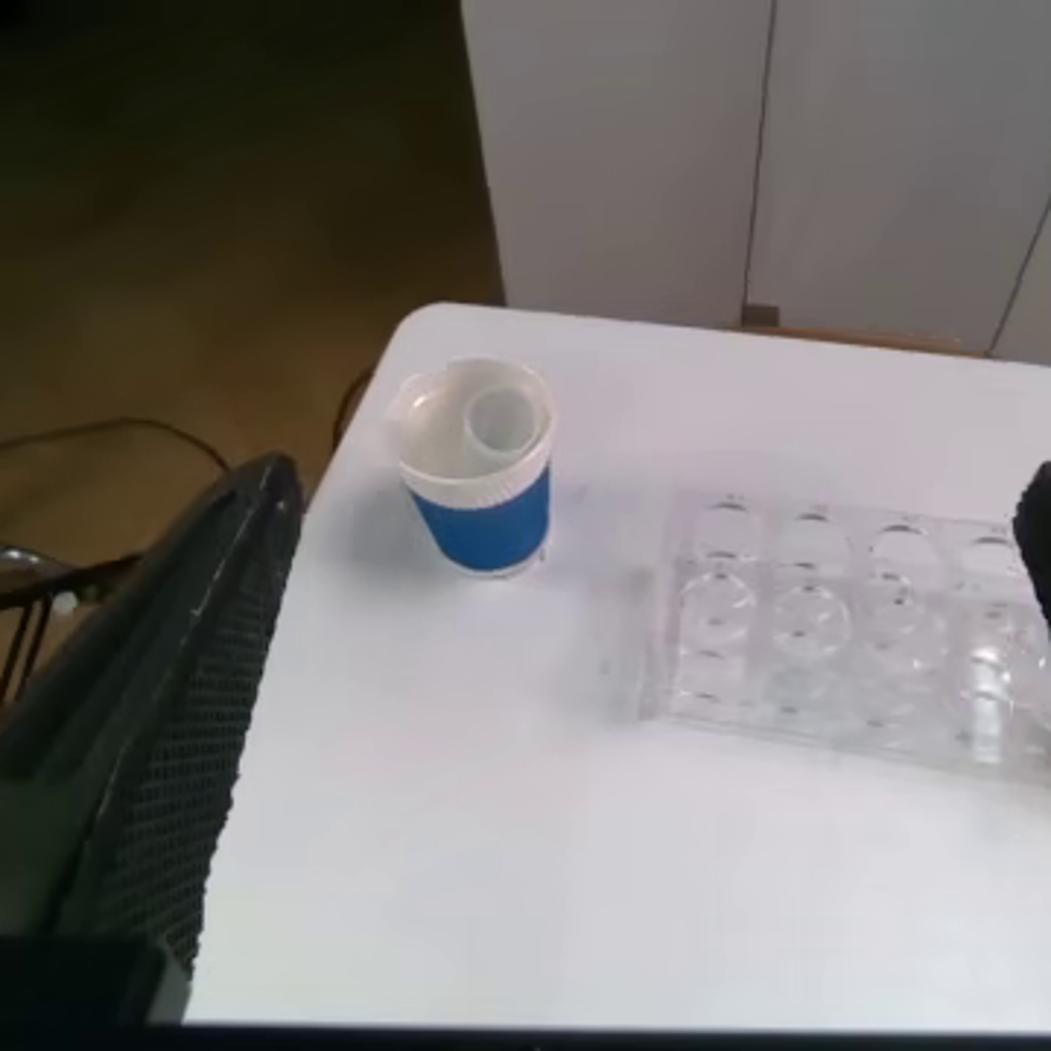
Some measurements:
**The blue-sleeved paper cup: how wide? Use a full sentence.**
The blue-sleeved paper cup has a width of 6.4 cm.

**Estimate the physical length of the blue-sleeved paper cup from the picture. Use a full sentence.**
The physical length of the blue-sleeved paper cup comes to roughly 10.2 cm.

